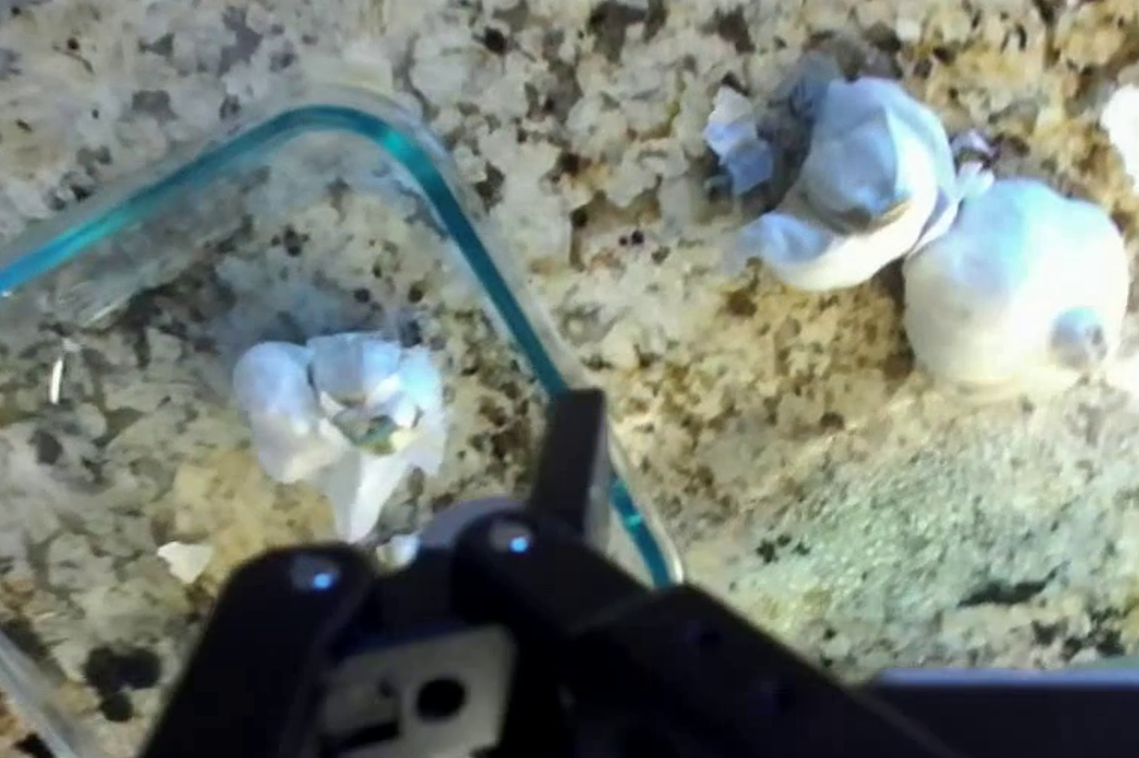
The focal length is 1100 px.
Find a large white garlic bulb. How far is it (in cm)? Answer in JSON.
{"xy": [870, 197], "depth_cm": 27.7}
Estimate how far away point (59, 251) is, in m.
0.243
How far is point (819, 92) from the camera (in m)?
0.303
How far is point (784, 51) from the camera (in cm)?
29.9
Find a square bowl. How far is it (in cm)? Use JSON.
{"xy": [27, 427], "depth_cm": 31.6}
